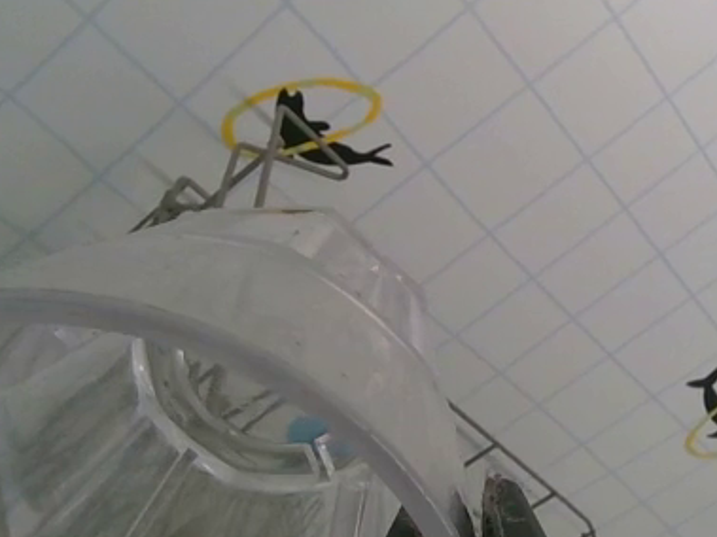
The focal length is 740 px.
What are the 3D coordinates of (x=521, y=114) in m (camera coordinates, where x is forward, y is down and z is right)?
(0.520, -0.110, 0.117)

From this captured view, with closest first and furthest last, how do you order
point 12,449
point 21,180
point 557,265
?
point 12,449 < point 21,180 < point 557,265

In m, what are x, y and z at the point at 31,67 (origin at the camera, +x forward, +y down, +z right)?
(0.484, -0.124, -0.200)

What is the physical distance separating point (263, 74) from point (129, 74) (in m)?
0.083

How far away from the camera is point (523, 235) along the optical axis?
0.578 meters

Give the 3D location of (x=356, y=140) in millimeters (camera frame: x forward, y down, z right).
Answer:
(524, -89, 0)

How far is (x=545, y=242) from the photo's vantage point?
584mm

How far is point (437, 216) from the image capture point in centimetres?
56.4

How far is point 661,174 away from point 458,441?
0.315 metres

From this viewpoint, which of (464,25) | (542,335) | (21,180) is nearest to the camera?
(464,25)

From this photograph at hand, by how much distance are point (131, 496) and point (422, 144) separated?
0.417 m

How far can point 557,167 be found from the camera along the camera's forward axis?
0.546 m

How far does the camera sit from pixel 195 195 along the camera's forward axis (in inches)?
21.19

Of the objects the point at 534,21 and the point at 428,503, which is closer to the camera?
the point at 428,503

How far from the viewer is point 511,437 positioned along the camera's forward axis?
70.6cm

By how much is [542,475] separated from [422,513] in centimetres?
69.9

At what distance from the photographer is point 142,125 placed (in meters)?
0.509

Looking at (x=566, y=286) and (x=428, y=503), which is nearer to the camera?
(x=428, y=503)

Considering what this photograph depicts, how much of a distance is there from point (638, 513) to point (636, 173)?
17.03 inches

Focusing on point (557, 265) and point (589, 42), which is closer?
point (589, 42)

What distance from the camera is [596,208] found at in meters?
0.569

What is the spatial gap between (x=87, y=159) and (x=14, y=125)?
47 mm

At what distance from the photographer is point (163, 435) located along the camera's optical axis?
150 millimetres
